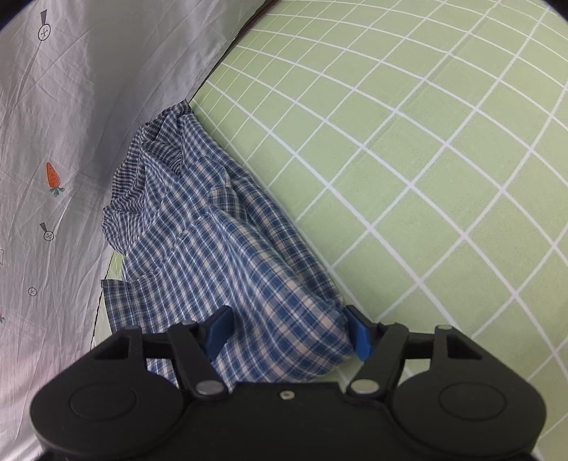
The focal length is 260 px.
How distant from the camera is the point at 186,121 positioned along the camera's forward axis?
0.303 meters

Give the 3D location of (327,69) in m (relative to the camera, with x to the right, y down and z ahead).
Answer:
(0.034, -0.168, 0.208)

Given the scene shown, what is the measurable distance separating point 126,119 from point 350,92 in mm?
373

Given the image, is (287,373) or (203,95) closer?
(287,373)

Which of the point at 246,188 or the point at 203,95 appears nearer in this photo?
the point at 246,188

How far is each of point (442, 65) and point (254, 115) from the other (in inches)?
7.56

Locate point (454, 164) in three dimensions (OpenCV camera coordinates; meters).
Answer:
(0.101, -0.051, 0.136)

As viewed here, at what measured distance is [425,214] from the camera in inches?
5.68

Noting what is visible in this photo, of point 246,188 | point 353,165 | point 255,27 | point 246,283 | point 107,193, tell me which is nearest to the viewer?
point 246,283

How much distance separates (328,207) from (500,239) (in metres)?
0.117

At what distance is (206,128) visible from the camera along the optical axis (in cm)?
31.4

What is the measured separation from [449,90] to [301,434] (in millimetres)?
209

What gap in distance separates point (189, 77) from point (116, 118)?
139mm

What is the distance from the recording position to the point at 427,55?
0.149 m

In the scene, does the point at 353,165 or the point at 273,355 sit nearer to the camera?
the point at 273,355

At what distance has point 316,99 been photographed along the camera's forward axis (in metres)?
0.209

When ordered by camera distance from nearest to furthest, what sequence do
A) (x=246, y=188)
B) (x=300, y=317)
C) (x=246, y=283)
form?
(x=300, y=317) → (x=246, y=283) → (x=246, y=188)

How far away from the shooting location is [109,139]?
351 mm

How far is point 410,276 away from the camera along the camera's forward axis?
14.5 centimetres

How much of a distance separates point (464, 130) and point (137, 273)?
30.5 cm

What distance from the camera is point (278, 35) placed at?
10.49 inches

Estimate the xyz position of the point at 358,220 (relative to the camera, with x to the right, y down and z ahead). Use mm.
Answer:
(45, -18, 170)

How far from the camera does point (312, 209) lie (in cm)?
19.3
